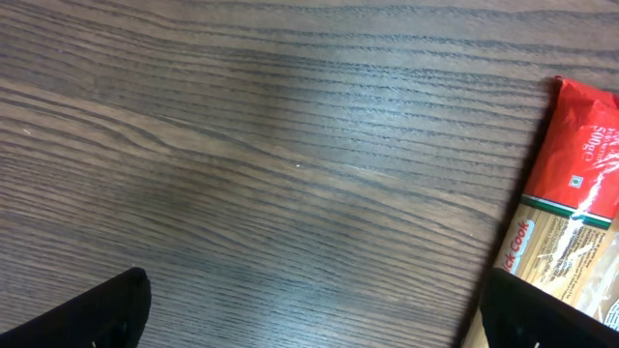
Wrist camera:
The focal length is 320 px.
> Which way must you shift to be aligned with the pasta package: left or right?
right
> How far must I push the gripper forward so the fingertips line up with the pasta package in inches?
2.4
